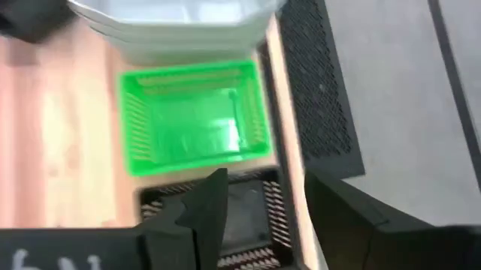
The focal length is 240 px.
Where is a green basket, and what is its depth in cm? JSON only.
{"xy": [196, 126], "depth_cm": 33.6}
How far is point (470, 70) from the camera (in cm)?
152.1
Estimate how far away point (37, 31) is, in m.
0.340
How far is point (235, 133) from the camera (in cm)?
34.1
